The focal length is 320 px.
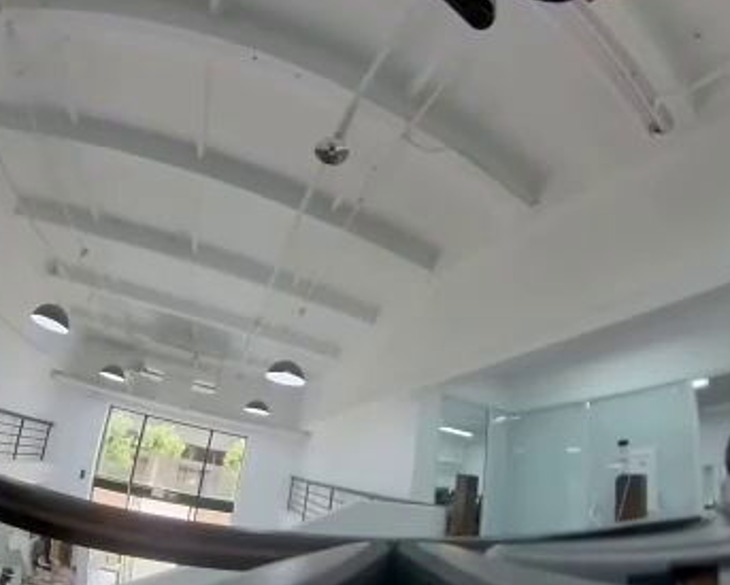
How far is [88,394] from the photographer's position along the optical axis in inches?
191.49

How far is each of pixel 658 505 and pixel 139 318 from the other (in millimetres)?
7633

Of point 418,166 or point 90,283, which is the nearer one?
point 418,166

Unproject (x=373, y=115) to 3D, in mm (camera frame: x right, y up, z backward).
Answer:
(51, 1271, -2291)

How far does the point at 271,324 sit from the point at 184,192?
2499mm

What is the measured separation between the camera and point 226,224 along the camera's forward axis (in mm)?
3709

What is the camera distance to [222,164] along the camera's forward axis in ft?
9.923

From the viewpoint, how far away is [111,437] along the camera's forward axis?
4710 mm

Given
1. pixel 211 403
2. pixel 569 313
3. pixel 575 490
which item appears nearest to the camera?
pixel 569 313

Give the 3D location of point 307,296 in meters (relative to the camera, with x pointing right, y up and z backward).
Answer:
(-0.781, -0.045, -4.425)

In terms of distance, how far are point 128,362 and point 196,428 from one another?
1.814 m

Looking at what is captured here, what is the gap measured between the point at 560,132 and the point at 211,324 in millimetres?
4952

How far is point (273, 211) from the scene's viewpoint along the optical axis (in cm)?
347.6

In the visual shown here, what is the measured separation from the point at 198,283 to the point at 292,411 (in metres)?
2.868

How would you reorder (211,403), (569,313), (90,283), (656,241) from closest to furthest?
(656,241), (569,313), (90,283), (211,403)

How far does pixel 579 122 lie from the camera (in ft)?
6.830

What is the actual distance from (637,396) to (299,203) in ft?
13.460

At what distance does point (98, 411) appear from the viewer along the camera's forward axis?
4801 millimetres

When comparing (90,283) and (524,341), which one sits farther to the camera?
(90,283)

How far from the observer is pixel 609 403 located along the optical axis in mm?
2953

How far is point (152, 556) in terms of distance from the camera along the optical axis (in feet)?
1.179

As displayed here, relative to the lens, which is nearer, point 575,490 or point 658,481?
point 658,481

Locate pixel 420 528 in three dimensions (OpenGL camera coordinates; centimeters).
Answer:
(39.6, -167.2, -185.8)
